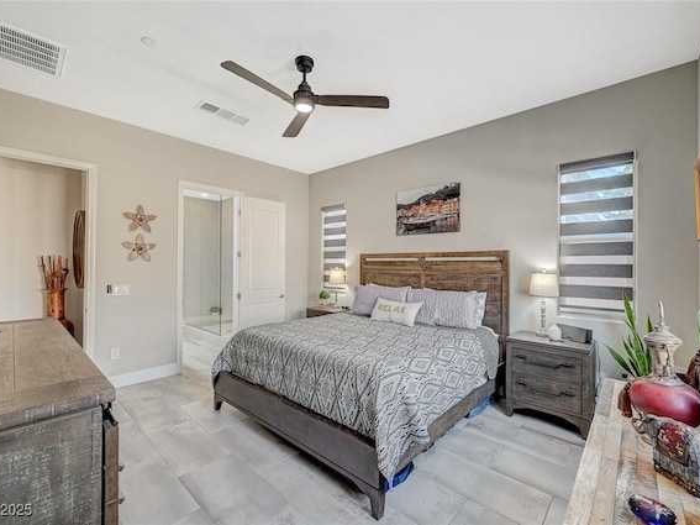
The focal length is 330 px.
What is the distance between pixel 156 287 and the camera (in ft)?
13.2

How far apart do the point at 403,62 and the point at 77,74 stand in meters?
2.71

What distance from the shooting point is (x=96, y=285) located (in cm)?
359

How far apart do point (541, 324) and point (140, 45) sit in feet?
13.3

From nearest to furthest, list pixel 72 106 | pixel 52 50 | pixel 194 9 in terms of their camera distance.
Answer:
1. pixel 194 9
2. pixel 52 50
3. pixel 72 106

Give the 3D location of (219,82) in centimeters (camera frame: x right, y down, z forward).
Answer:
(-113, -157, 289)

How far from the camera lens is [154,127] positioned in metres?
3.90

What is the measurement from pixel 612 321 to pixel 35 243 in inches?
246

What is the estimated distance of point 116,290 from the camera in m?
3.72

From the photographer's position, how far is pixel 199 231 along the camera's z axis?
6.86m

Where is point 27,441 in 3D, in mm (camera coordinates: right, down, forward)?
(-727, 404, 763)

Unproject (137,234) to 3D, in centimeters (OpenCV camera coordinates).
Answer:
(-246, -33, 388)

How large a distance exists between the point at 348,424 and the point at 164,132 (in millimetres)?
3937

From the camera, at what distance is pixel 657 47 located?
234 centimetres

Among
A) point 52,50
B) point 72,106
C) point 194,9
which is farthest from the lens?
point 72,106

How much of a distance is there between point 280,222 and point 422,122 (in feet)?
8.79

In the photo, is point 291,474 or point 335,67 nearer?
point 291,474

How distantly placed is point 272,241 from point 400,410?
12.4 feet

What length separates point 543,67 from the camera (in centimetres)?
259

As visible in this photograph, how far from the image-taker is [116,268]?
3.73 meters

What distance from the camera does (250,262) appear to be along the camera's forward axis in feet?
16.0

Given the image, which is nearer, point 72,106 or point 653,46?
point 653,46

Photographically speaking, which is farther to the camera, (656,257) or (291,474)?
(656,257)
